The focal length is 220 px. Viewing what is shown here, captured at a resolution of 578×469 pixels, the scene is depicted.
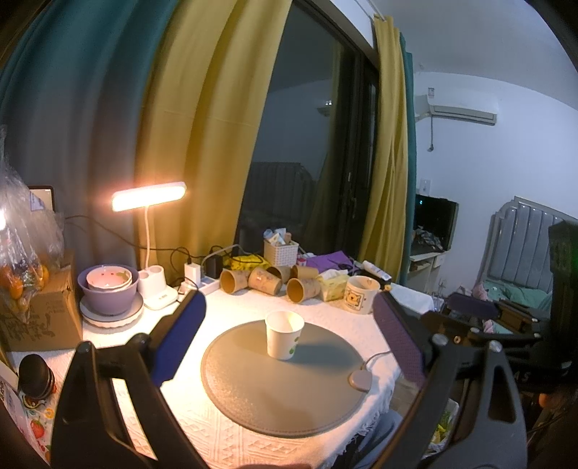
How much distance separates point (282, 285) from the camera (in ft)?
2.201

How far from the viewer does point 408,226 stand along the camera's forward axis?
49.29 inches

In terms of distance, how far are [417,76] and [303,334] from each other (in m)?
2.754

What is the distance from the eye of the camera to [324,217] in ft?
4.659

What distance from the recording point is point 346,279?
67.2 cm

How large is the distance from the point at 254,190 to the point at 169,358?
0.859 metres

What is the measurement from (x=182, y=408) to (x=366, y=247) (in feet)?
4.250

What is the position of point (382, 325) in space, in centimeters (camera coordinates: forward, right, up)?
(10.1, 5.0, -4.8)

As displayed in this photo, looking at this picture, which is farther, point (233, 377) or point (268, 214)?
point (268, 214)

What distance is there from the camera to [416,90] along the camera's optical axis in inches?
69.03

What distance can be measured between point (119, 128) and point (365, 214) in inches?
51.07

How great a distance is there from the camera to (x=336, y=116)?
1297 millimetres

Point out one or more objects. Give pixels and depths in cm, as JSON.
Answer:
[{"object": "white paper cup", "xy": [284, 334], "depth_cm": 35.3}, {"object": "round grey mat", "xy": [253, 397], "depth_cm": 27.8}]

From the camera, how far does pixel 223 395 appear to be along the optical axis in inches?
10.65

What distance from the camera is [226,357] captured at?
0.362m

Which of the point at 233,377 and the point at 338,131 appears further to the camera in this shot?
the point at 338,131

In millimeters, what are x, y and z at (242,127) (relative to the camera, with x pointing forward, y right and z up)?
(568, -126, 301)

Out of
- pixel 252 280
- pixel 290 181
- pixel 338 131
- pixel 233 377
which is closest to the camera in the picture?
pixel 233 377
